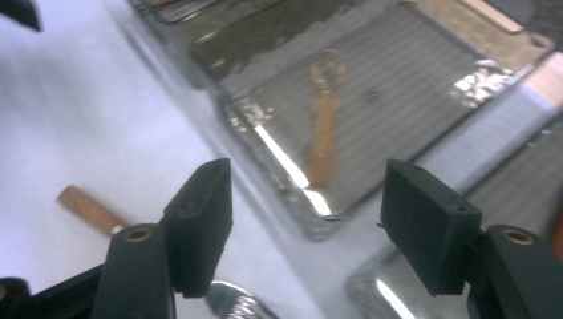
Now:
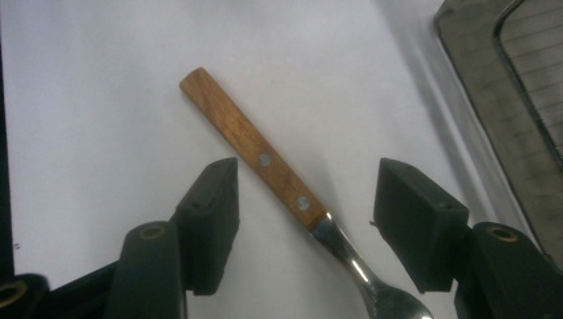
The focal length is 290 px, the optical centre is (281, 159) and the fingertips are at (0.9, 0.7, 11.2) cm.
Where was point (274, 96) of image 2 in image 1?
[125, 187]
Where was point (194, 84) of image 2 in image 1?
[66, 196]
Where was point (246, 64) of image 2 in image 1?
[103, 172]
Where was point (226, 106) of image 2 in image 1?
[89, 203]
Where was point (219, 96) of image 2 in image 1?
[84, 197]
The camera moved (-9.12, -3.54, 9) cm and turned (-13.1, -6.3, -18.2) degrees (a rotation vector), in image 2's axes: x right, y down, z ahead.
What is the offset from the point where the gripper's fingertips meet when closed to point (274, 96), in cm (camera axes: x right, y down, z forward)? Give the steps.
In image 1: (125, 187)
Lens distortion: small
Corrected for the turn = (125, 187) rotated by (13.1, 6.3, 18.2) degrees = (170, 78)
Parallax in x = 170 - 274 = -104 px
Pixels from centre = 170 - 281 = -111 px
Depth = (focal length * move right - pixels from centre * move ahead) / parallax = (290 * (-9.12) - (-111) * 9) / (-104) = (-2644.8 - (-999)) / (-104) = -1645.8 / (-104) = 15.8 cm
Right of the camera = (x - centre x) * depth / focal length = (274 - 281) * 15.8 / 290 = -0.4 cm
Down from the camera = (y - centre y) * depth / focal length = (96 - 159) * 15.8 / 290 = -3.4 cm
Offset = (right, down, depth) - fingertips = (-0.4, -3.4, 15.8) - (0.9, 0.7, 11.2) = (-1.3, -4.1, 4.6) cm
Between the fingers? no
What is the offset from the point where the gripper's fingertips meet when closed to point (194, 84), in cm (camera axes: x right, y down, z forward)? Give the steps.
In image 1: (66, 196)
Lens distortion: small
Corrected for the turn = (66, 196) rotated by (13.1, 6.3, 18.2) degrees = (117, 69)
Parallax in x = 117 - 194 = -77 px
Pixels from centre = 117 - 281 = -164 px
Depth = (focal length * move right - pixels from centre * move ahead) / parallax = (290 * (-9.12) - (-164) * 9) / (-77) = (-2644.8 - (-1476)) / (-77) = -1168.8 / (-77) = 15.2 cm
Right of the camera = (x - centre x) * depth / focal length = (194 - 281) * 15.2 / 290 = -4.6 cm
Down from the camera = (y - centre y) * depth / focal length = (84 - 159) * 15.2 / 290 = -3.9 cm
Offset = (right, down, depth) - fingertips = (-4.6, -3.9, 15.2) - (0.9, 0.7, 11.2) = (-5.5, -4.6, 4.0) cm
Between the fingers? no
